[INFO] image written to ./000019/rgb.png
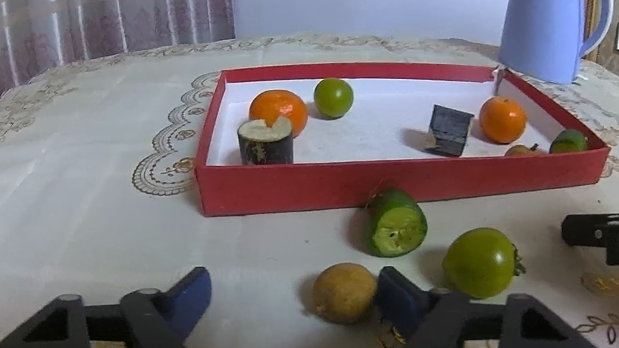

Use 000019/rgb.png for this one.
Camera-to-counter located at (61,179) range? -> 9.6 inches
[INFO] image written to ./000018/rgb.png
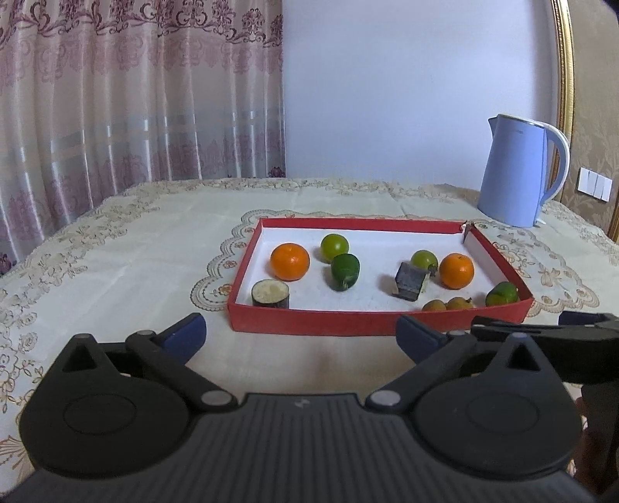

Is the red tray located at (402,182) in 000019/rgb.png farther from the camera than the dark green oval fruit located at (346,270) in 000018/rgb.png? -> no
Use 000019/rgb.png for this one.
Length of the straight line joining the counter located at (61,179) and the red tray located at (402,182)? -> 9.8 inches
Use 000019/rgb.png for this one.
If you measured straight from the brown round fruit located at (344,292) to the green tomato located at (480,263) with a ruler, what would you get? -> 2.4 inches
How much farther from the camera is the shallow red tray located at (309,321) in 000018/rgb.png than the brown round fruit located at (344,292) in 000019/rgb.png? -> 3.8 inches
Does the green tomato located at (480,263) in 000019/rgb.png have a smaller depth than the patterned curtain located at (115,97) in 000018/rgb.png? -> yes
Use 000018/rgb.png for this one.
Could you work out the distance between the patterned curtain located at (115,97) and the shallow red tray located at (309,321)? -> 34.8 inches
